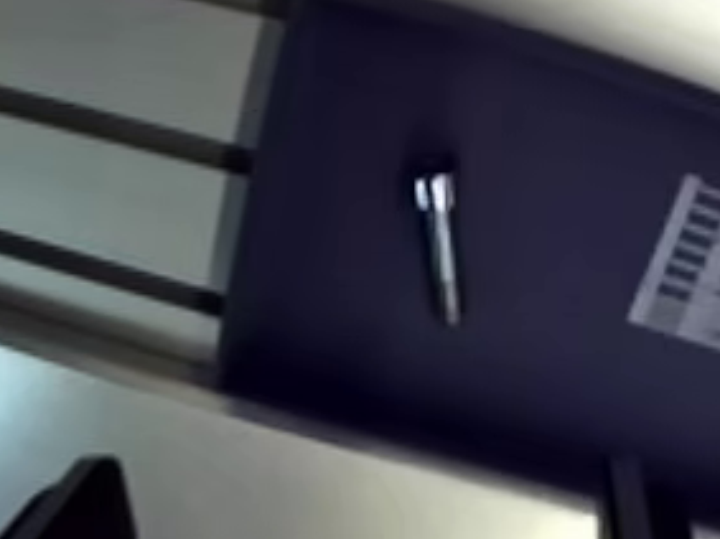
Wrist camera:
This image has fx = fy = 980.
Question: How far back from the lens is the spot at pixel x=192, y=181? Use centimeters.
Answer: Looks like 30.3cm.

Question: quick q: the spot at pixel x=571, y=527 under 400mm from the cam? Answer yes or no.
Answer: Yes

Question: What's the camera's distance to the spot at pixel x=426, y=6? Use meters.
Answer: Roughly 0.255m.

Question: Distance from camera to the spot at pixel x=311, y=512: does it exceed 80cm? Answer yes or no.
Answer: No

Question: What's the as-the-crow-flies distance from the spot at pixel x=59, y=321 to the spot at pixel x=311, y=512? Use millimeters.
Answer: That's roughly 111mm.

